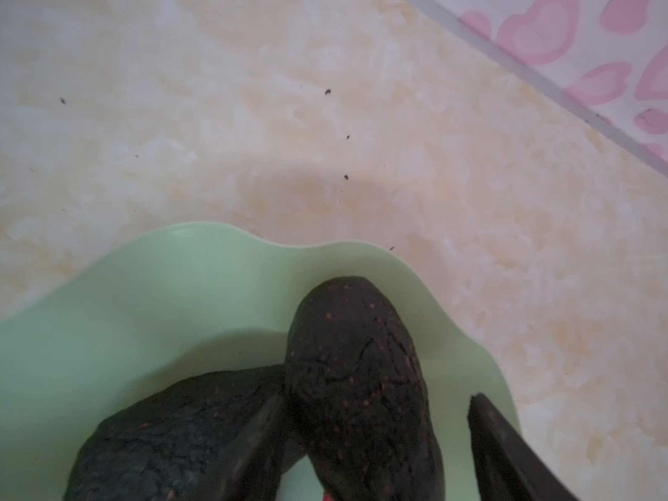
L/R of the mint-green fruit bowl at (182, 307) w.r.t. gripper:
left
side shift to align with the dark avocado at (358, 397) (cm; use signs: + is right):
-0.5
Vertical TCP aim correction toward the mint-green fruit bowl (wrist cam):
up
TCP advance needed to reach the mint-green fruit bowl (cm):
2.7
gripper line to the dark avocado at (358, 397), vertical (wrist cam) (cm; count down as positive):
-0.9
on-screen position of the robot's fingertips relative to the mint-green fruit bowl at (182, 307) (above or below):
below
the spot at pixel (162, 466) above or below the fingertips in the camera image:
below
